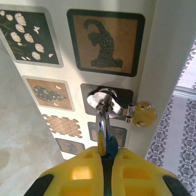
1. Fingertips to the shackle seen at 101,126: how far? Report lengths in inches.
Distance is 0.9 in.
